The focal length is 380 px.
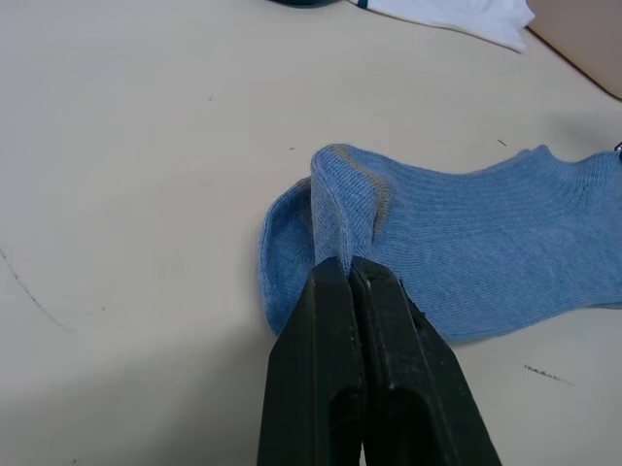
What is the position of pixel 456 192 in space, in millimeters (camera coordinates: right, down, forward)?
(64, -18, 171)

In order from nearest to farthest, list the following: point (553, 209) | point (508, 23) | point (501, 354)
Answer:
point (501, 354)
point (553, 209)
point (508, 23)

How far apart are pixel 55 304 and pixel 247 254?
0.185 ft

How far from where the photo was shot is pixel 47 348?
9.9 cm

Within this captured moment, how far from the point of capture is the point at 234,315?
0.387 feet

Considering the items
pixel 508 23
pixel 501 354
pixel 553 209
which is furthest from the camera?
pixel 508 23

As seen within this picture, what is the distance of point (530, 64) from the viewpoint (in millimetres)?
348

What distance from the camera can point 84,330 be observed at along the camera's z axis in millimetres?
104

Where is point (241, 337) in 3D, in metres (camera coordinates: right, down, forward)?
(-0.020, 0.031, 0.115)

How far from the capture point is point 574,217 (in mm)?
191

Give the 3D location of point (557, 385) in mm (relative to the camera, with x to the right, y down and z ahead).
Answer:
(91, 57, 141)

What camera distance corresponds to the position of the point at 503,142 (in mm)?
239

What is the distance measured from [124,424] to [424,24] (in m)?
0.35

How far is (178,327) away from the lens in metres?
0.11

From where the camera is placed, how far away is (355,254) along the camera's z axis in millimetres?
100

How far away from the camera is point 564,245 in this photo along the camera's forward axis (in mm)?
177

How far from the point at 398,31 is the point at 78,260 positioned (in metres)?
0.28

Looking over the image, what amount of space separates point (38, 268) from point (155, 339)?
0.04m

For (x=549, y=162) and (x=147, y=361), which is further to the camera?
(x=549, y=162)

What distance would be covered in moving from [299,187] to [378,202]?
0.03 metres

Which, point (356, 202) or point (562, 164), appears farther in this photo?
point (562, 164)

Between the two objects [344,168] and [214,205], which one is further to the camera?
[214,205]

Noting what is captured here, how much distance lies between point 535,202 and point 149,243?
0.18m
